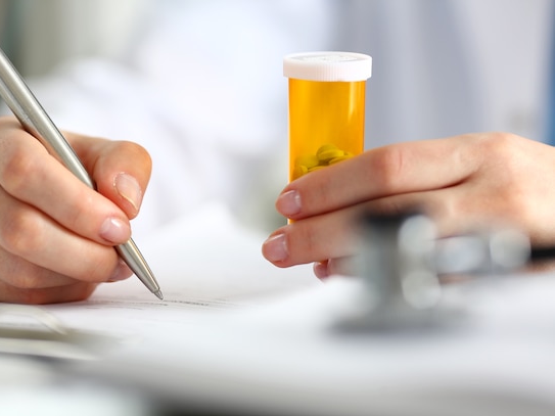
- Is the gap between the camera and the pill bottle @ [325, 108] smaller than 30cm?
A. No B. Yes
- A. No
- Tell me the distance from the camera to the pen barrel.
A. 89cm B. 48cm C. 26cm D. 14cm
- B. 48cm
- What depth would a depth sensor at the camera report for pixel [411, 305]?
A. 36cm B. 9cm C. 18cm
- A. 36cm
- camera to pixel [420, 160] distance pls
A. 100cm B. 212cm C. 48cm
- C. 48cm
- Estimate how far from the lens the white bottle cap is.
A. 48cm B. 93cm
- A. 48cm
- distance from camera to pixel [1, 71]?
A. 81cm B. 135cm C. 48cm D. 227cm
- C. 48cm
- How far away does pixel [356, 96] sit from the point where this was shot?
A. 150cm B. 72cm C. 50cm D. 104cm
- C. 50cm
